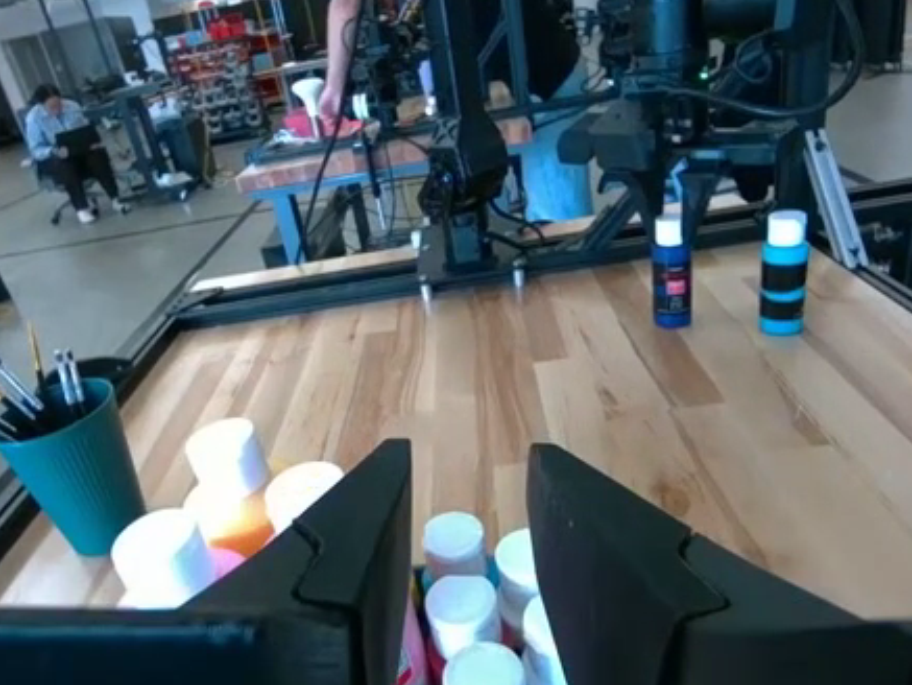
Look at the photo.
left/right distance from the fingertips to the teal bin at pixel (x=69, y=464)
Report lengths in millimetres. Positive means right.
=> -230
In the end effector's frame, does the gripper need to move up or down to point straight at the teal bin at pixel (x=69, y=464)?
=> down
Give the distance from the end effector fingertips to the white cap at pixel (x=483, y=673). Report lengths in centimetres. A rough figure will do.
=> 14
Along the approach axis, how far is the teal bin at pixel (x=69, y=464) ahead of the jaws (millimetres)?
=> 287
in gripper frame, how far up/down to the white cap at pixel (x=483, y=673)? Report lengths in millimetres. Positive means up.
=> -113
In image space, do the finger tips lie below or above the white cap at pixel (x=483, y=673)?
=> above
